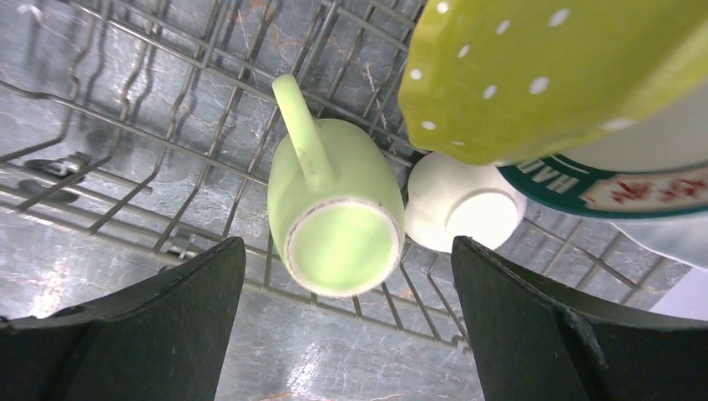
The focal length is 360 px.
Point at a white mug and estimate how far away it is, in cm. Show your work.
Location: (465, 202)
Opposite edges: (408, 194), (520, 221)
Apparent span = sqrt((520 - 408)**2 + (221 - 194)**2) = 115 px
Physical span ~ 8.1 cm
Distance from the camera = focal length * physical span / apparent span = 360 * 8.1 / 115 = 25.4 cm
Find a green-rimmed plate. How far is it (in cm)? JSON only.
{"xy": [633, 175], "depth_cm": 15.4}
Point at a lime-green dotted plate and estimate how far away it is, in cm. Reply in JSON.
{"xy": [537, 74], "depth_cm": 13.9}
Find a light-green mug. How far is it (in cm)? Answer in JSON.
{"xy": [335, 202], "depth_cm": 16.3}
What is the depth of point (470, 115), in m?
0.168
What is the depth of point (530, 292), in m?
0.086
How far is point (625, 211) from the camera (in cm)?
14.6
